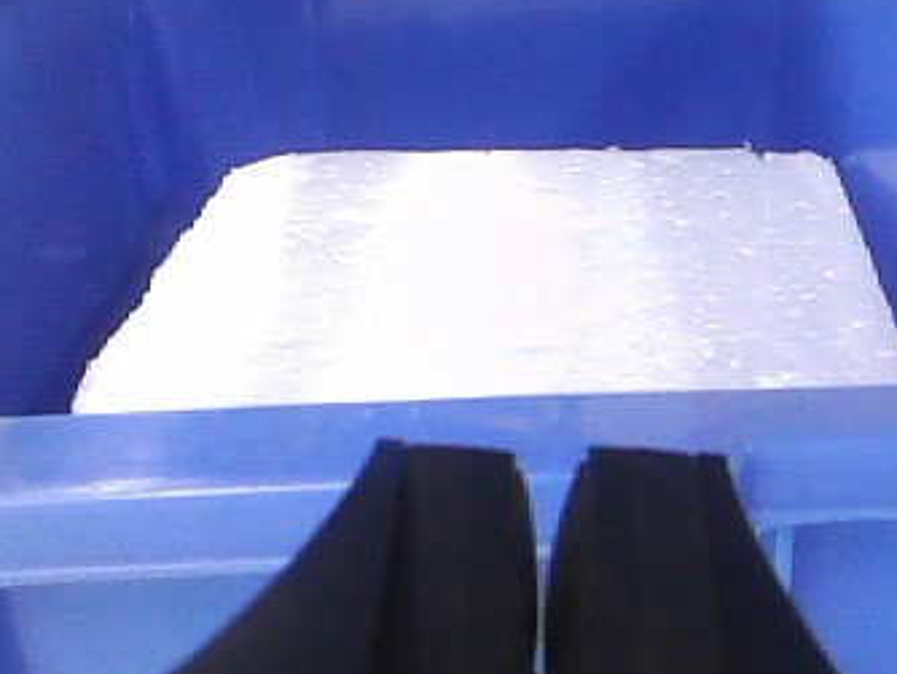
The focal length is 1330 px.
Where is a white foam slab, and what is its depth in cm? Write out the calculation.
Position in the image: (511, 267)
Edges: (150, 285), (871, 259)
Apparent span = √((871 − 150)² + (285 − 259)²) = 721 px
Physical span ≈ 24.9 cm
Depth = focal length × physical span ÷ apparent span = 1330 × 24.9 ÷ 721 = 45.9 cm
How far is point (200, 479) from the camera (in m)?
0.192
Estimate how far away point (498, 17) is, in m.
0.625
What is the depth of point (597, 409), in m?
0.203
